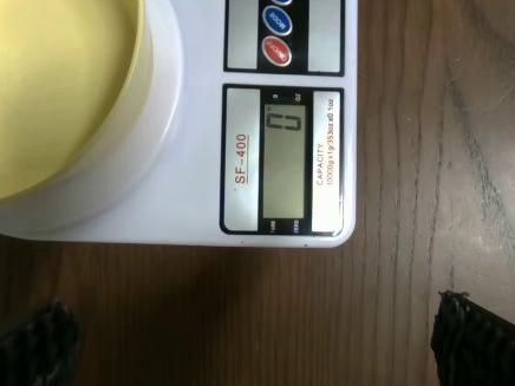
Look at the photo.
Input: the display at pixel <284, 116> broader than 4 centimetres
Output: no
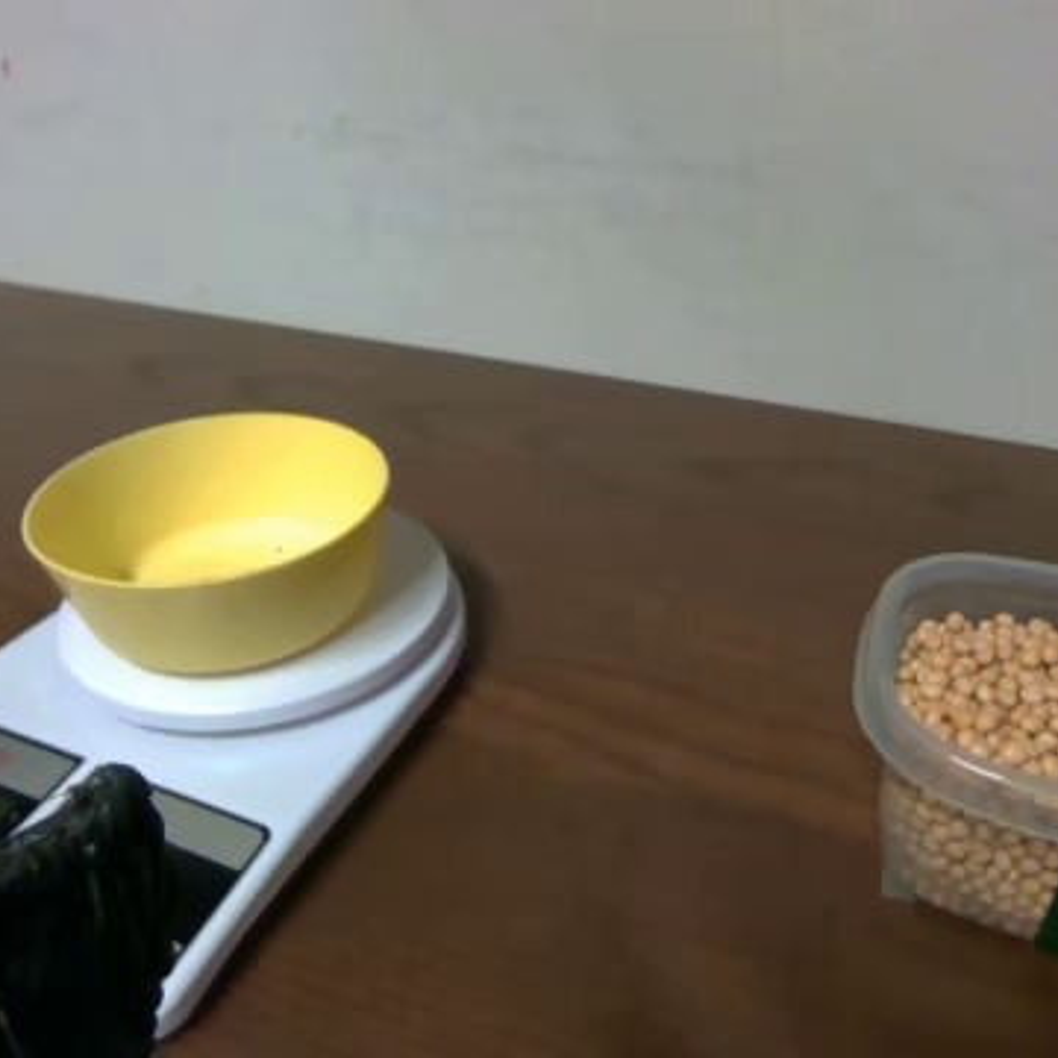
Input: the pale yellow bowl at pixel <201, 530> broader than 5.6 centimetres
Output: yes
